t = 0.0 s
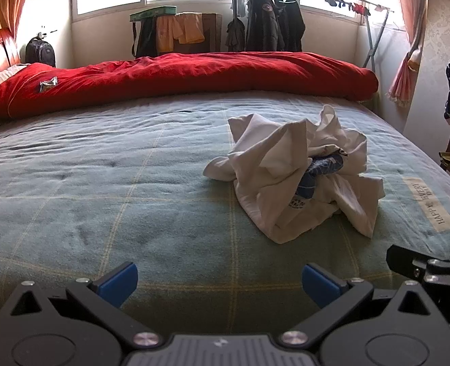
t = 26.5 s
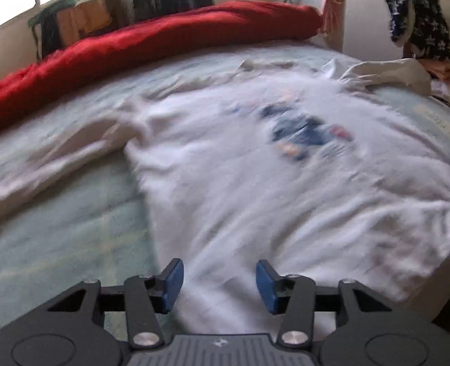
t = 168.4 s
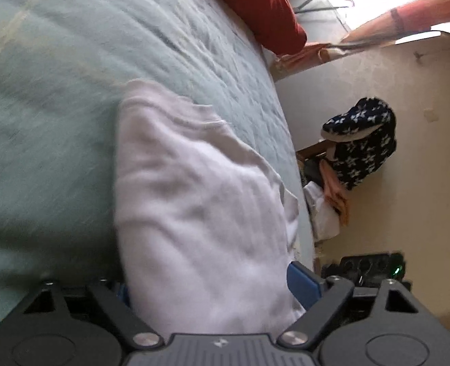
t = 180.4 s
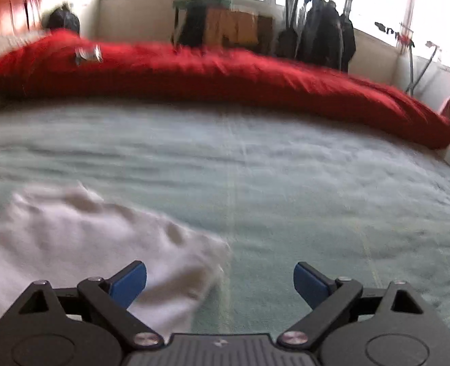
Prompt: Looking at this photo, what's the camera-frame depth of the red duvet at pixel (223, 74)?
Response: 59.3 cm

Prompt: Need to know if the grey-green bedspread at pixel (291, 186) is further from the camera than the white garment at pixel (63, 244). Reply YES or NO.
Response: YES

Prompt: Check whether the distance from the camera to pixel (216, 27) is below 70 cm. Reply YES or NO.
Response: NO

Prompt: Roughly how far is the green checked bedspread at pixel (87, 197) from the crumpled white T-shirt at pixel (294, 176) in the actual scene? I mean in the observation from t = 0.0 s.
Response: 31.9 cm

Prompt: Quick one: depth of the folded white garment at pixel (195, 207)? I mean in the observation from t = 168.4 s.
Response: 13.9 cm

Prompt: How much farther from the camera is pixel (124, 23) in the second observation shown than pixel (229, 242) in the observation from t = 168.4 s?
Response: 133.1 cm

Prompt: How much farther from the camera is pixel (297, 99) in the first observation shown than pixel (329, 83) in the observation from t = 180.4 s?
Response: 16.6 cm

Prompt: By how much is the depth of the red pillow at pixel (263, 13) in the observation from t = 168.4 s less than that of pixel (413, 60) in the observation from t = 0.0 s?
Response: 80.9 cm

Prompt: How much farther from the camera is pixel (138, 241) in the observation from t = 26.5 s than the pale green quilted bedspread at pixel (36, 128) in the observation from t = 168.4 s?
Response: 9.9 cm

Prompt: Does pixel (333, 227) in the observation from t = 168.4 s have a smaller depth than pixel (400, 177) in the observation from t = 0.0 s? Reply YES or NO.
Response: NO

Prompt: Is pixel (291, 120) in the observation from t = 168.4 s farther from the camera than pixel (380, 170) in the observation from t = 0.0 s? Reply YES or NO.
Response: YES

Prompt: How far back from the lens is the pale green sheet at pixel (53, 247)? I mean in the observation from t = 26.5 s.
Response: 18.9 cm

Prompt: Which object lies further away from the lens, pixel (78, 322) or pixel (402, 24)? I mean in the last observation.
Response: pixel (402, 24)

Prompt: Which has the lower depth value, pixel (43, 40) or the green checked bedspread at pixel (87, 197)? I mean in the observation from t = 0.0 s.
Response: the green checked bedspread at pixel (87, 197)

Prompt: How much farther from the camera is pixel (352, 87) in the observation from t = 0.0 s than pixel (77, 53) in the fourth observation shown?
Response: 34.4 cm

